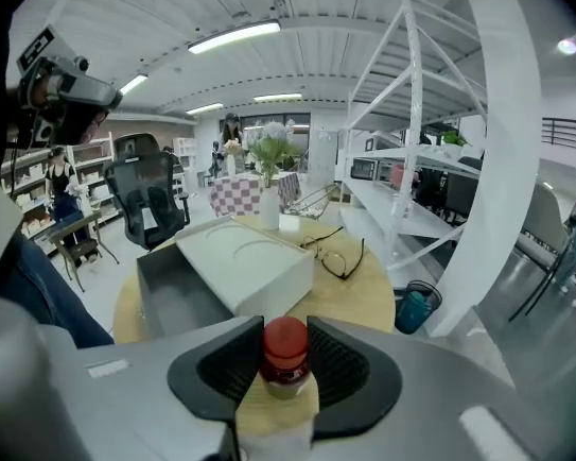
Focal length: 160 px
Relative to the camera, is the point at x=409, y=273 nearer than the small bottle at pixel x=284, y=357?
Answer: No
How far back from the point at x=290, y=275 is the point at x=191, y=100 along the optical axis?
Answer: 3180 mm
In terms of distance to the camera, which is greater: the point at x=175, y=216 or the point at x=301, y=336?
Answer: The point at x=175, y=216
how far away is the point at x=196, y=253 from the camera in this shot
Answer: 242 mm
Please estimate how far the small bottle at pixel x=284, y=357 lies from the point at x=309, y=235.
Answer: 392 mm
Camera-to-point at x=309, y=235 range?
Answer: 462 mm
